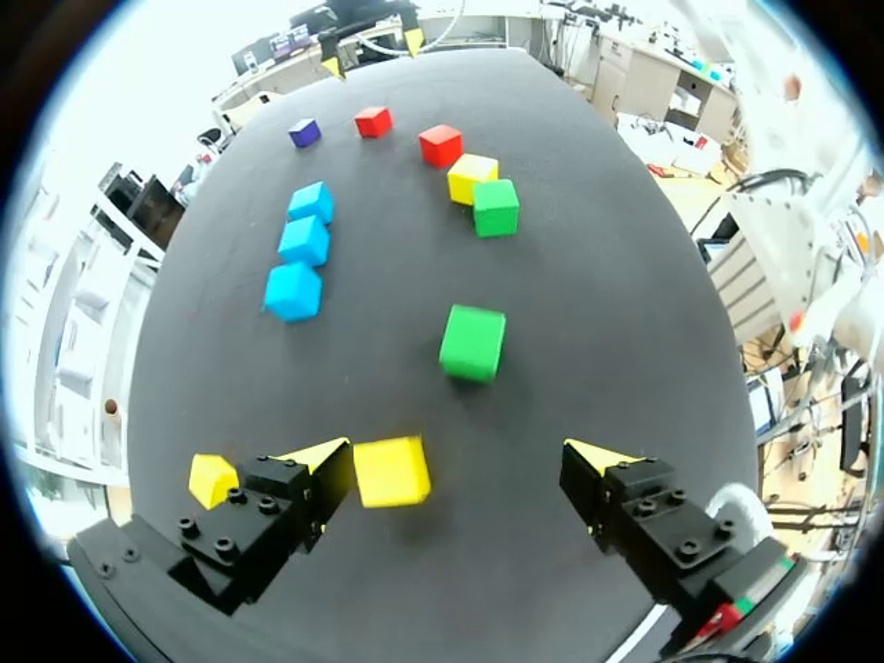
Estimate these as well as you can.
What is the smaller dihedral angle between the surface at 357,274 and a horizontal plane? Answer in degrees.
0
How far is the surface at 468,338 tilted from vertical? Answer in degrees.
90
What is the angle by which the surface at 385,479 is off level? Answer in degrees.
2
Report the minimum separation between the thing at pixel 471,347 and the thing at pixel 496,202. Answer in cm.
7.2
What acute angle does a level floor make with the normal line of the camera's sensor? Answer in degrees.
67
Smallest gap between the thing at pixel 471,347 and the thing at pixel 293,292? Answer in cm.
10.0
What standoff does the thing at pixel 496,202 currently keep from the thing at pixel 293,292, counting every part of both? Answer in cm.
11.9
